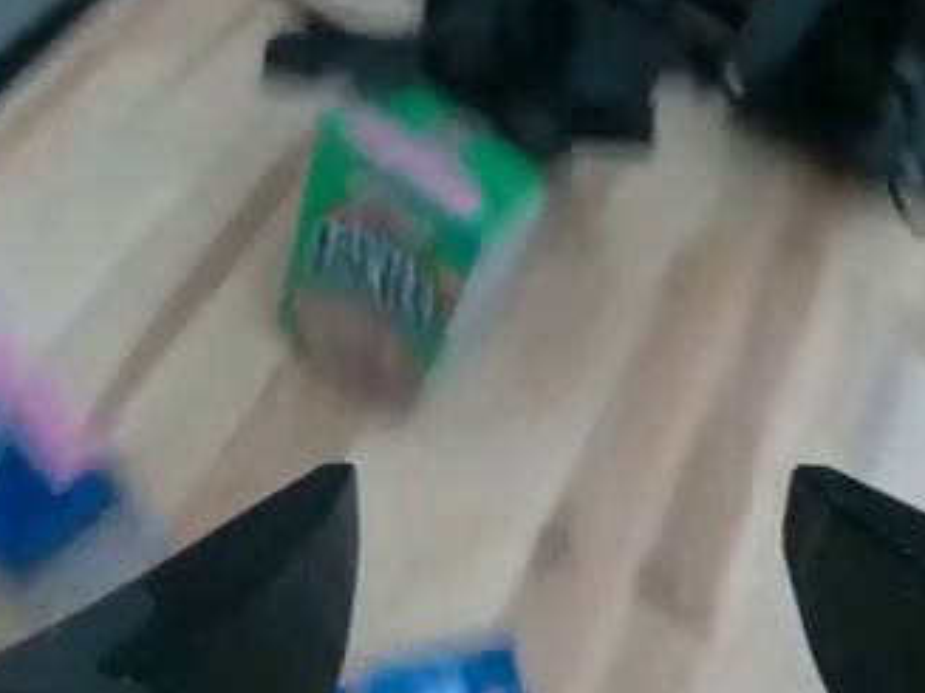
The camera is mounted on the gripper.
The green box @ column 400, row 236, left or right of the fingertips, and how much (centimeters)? Probably 4.2 cm to the left.
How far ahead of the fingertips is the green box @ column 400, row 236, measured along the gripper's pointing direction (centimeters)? Roughly 21.9 cm ahead of the tips.
